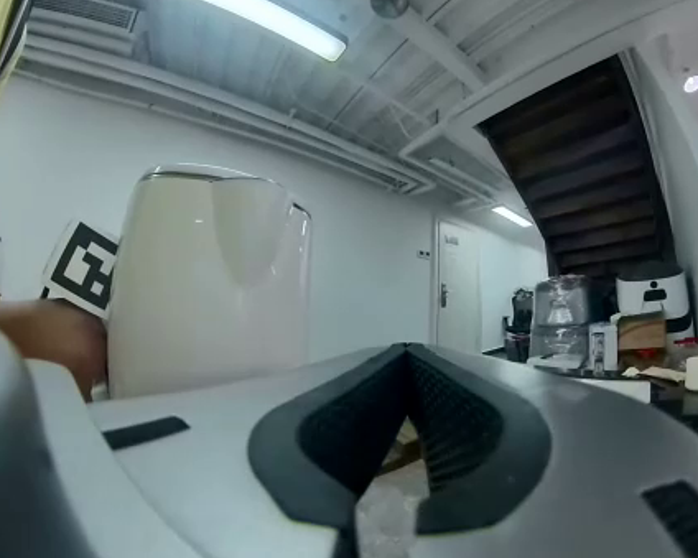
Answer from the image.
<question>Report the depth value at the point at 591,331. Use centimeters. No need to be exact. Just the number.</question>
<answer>121</answer>
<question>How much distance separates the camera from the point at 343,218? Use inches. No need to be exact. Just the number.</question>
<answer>107</answer>
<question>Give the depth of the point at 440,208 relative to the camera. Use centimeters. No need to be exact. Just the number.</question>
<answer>342</answer>
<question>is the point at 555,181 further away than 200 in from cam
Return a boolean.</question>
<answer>false</answer>
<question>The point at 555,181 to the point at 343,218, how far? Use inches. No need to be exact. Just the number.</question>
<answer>90</answer>
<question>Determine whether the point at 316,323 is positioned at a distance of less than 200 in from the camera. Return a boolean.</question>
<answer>true</answer>
